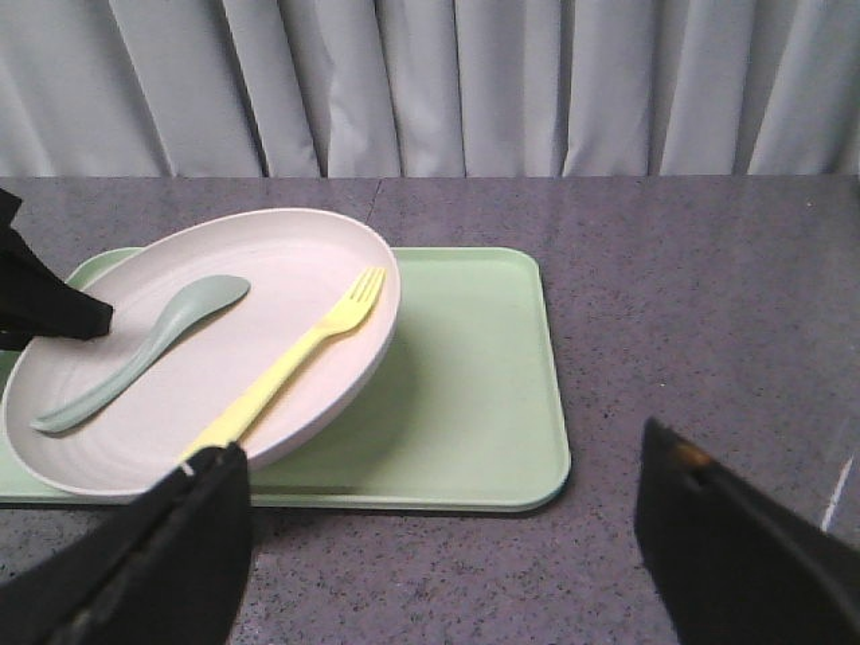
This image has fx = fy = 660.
Q1. The spoon seen at column 210, row 294 gets reached by a sideways scan starting at the image centre if the scan goes which way, right or left?
A1. left

Q2. Suppose the fork seen at column 351, row 309 were carried across to the other side of the gripper. Would the gripper then be to the left of it, as the camera sees it?
A2. yes

